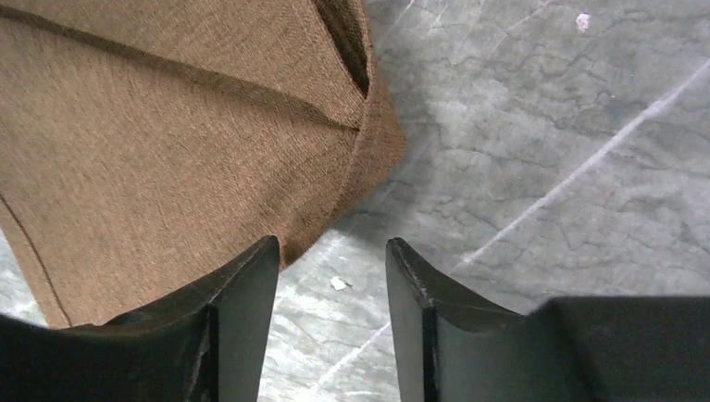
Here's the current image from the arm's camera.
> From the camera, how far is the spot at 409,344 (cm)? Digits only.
9.6
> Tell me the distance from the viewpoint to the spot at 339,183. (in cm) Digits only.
15.0
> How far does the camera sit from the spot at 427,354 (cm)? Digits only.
7.5
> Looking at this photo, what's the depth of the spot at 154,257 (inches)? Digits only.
7.4
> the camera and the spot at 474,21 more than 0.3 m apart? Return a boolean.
false
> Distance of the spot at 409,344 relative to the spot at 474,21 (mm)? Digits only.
102
